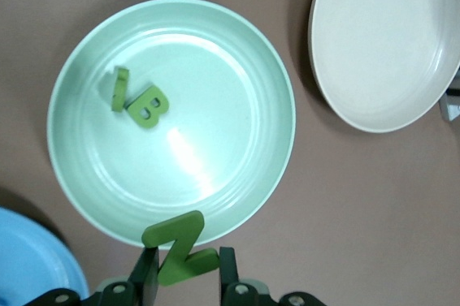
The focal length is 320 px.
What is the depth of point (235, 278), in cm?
13.0
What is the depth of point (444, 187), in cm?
41.8
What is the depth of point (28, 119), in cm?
23.2
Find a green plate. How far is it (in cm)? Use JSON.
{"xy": [214, 157], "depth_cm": 28.5}
